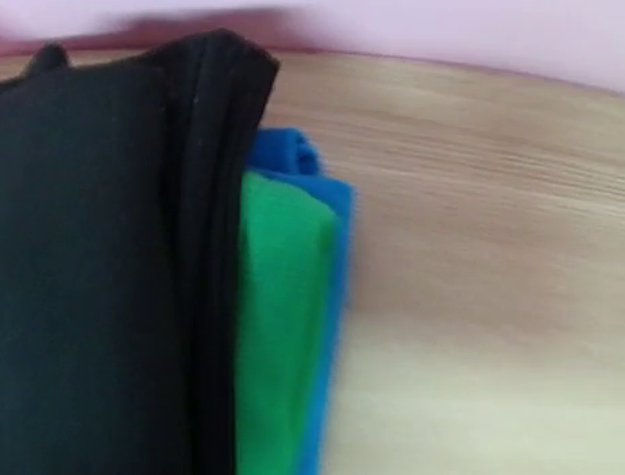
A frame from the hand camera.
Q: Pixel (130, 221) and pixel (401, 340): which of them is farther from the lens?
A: Pixel (401, 340).
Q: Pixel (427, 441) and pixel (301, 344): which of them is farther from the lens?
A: Pixel (427, 441).
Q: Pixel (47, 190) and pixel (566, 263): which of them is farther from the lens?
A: Pixel (566, 263).
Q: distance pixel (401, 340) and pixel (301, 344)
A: Roughly 48 millimeters.
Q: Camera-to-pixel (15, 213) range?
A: Roughly 130 millimeters.
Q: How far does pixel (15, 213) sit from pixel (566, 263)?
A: Roughly 161 millimeters.
